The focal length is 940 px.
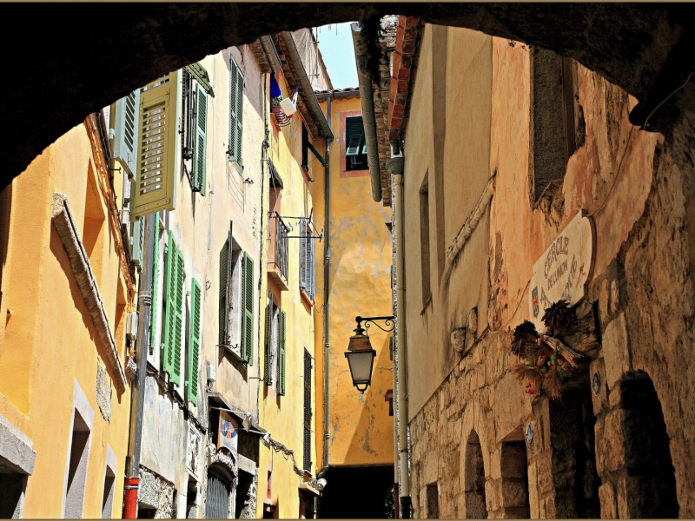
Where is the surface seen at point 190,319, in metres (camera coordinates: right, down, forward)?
(-1.77, 0.67, 10.65)

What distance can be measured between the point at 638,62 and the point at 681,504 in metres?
1.45

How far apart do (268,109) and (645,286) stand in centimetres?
1367

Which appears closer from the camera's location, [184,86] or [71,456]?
[71,456]

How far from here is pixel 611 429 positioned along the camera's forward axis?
376 cm

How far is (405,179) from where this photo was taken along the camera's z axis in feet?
40.4

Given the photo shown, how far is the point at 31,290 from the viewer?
429cm

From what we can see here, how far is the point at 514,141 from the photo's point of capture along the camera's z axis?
5.63m

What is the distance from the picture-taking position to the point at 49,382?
468 cm

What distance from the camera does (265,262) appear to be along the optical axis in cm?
1573

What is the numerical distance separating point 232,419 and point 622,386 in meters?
10.0

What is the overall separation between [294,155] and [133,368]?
457 inches

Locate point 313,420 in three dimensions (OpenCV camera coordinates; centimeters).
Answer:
(-72, 337, 1984)

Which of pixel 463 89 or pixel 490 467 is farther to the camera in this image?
pixel 463 89

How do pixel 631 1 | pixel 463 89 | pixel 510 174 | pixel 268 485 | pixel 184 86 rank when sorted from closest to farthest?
1. pixel 631 1
2. pixel 510 174
3. pixel 463 89
4. pixel 184 86
5. pixel 268 485

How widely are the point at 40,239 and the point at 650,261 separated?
267cm

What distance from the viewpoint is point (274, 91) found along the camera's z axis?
17188mm

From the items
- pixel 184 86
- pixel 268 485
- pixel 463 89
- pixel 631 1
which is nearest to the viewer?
pixel 631 1

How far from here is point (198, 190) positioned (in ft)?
35.0

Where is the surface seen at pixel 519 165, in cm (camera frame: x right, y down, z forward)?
(100, -56, 552)

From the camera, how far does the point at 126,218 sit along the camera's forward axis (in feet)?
24.3

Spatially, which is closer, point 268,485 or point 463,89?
point 463,89

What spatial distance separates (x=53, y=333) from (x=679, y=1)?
134 inches
